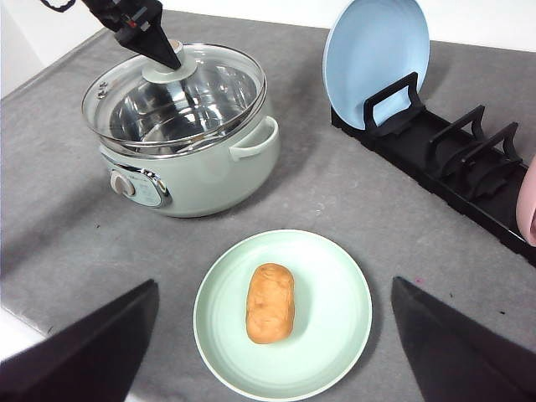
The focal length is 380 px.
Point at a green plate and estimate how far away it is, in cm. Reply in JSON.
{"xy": [335, 336], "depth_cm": 41.3}
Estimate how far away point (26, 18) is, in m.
1.36
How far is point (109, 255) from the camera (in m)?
0.53
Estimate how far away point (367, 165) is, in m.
0.58
